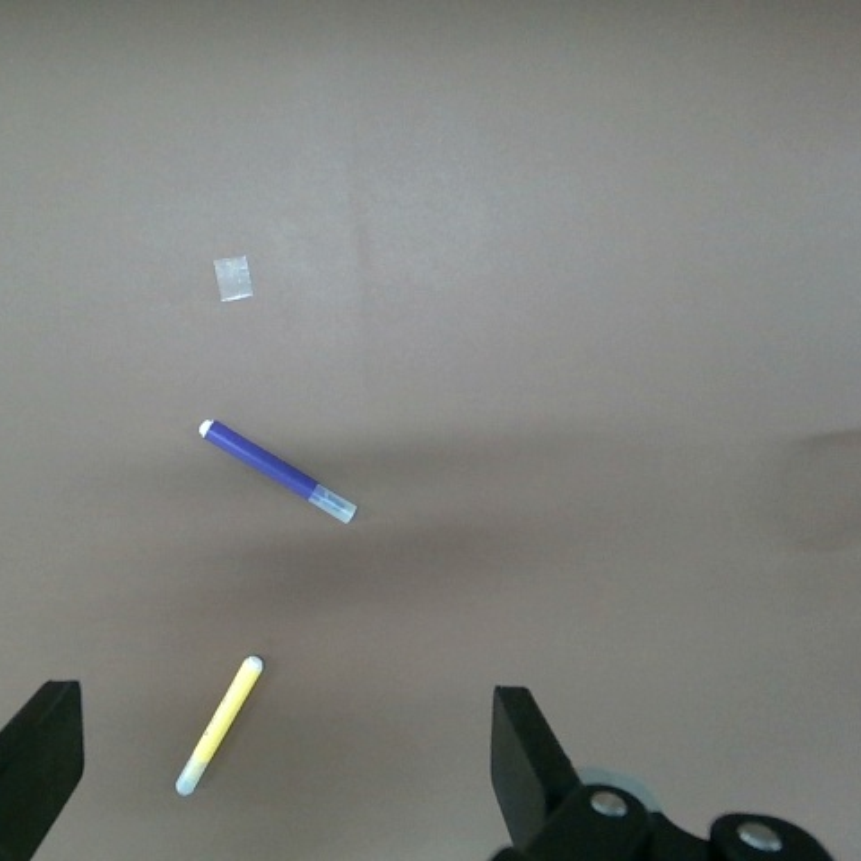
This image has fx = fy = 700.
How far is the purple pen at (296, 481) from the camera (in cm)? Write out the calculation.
True size ≈ 13.5 cm
Edge pixels: (201, 424), (353, 515)
Size in pixels = √((353 - 201)² + (515 - 424)²) = 177 px
Depth = focal length · true size / size in pixels = 700 · 13.5 / 177 = 53.4 cm
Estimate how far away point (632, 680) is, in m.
0.553
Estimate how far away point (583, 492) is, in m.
0.527
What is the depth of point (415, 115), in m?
0.484
